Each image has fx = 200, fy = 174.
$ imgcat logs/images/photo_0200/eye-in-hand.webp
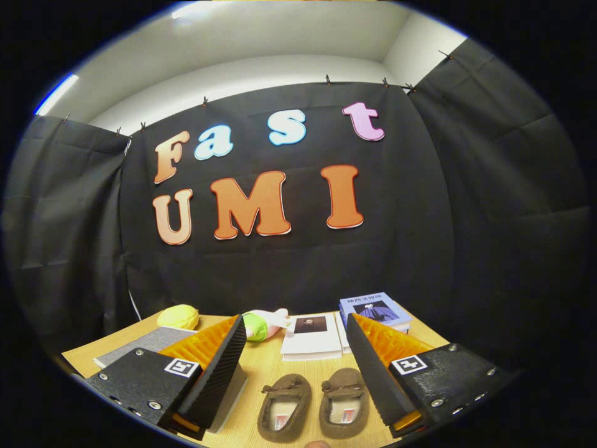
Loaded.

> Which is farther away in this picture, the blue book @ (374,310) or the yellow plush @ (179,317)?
the yellow plush
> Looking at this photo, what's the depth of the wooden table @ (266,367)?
approx. 38.8 centimetres
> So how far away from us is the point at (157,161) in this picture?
approx. 96.2 centimetres
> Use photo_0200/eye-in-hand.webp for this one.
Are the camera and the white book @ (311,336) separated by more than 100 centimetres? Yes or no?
no
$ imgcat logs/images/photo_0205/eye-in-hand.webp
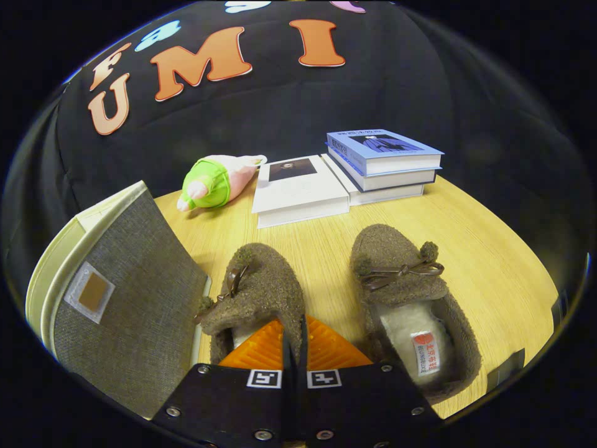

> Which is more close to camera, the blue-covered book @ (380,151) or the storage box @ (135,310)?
the storage box
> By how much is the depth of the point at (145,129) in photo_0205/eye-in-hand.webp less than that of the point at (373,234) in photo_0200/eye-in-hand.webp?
32.8 centimetres
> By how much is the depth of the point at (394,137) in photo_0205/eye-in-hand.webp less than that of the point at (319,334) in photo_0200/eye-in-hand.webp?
11.0 centimetres
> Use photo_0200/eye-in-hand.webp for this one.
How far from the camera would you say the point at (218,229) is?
approx. 87.7 centimetres
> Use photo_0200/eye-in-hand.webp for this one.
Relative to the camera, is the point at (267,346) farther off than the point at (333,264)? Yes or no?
no
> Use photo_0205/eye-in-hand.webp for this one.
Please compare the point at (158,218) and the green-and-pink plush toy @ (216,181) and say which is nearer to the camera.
the point at (158,218)
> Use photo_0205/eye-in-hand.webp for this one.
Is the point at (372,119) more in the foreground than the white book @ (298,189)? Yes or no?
no
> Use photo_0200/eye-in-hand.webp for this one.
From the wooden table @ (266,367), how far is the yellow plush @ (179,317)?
approx. 41.0 centimetres
